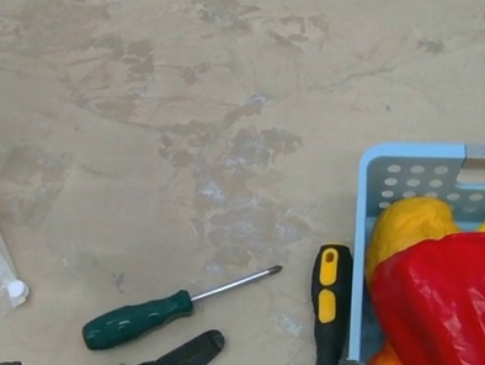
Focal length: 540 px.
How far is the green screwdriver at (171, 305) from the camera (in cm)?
41.6
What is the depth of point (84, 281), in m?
0.447
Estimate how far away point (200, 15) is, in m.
0.545
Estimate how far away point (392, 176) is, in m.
0.365
